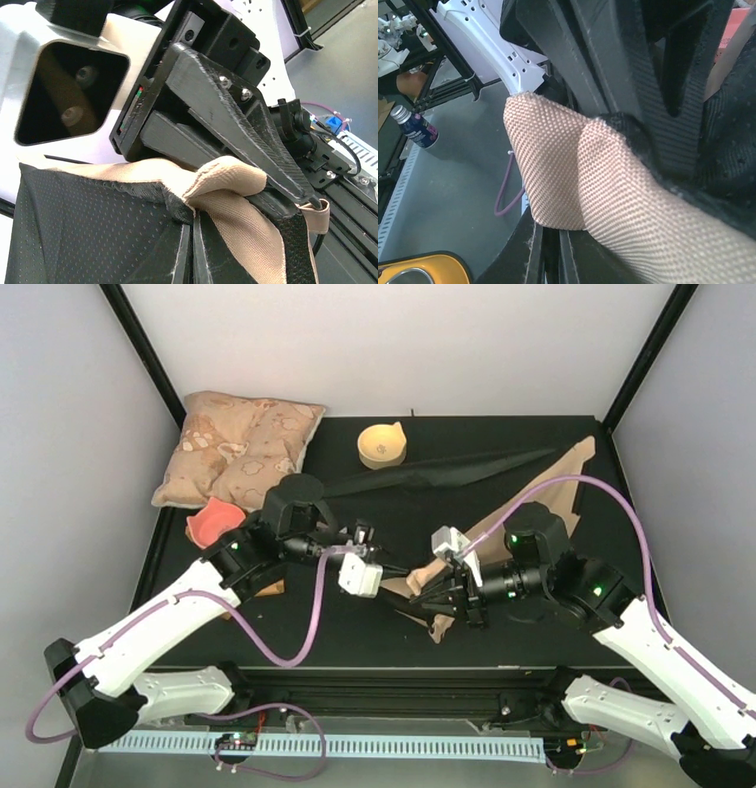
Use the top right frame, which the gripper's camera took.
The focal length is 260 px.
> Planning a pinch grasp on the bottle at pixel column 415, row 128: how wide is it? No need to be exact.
Looks like 0.07 m.
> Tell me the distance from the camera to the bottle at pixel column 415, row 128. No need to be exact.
0.68 m.
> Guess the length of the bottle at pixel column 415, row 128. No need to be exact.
Approximately 0.14 m.
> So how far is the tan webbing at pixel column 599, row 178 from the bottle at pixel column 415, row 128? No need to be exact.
Straight line: 0.71 m.
